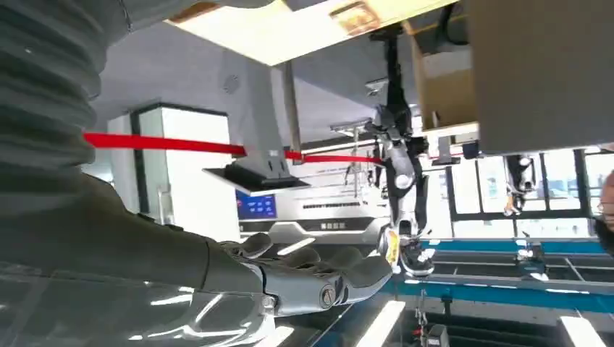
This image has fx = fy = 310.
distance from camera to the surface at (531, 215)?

270.0 inches

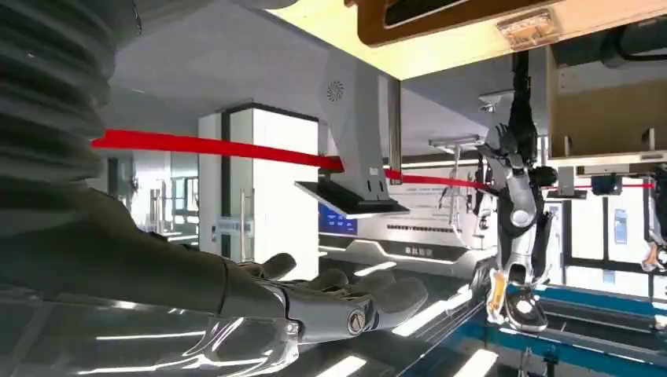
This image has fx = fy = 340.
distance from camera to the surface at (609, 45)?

32.9 inches

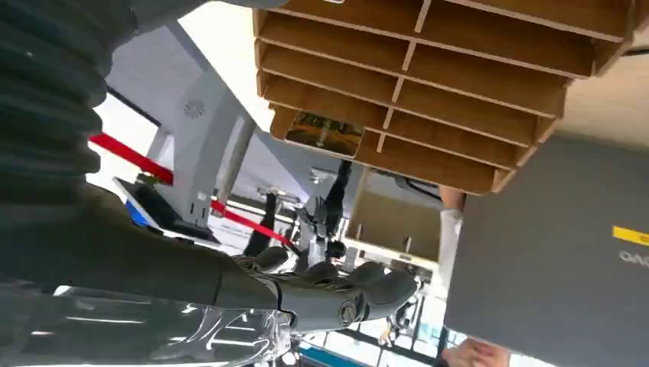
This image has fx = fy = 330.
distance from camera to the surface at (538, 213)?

13.7 inches

